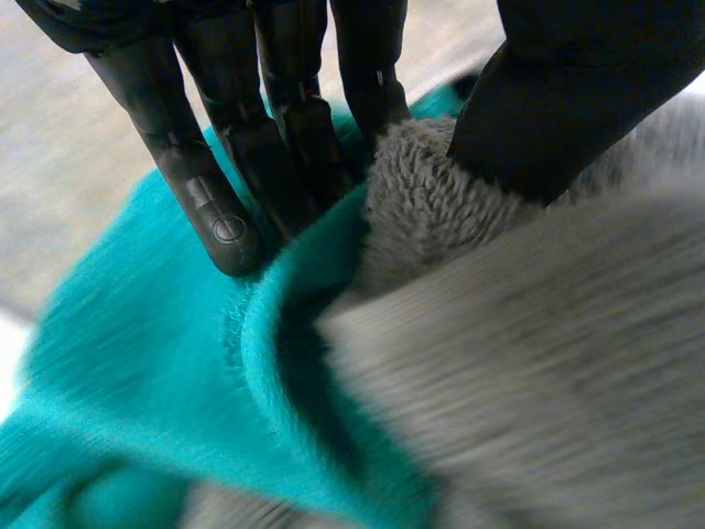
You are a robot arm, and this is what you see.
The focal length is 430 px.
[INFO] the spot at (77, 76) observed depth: 45.7cm.
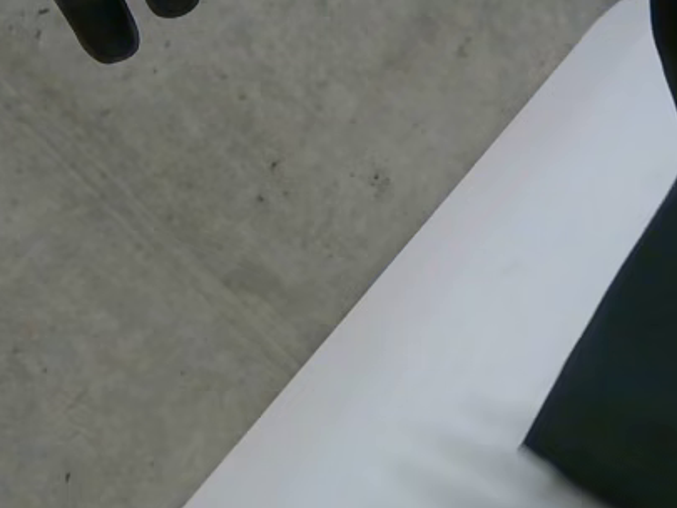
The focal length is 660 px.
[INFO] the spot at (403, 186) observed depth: 74.6cm.
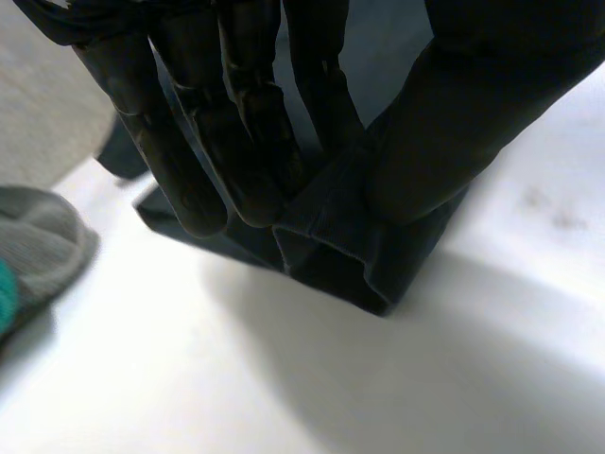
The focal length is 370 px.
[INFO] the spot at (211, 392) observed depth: 15.8cm.
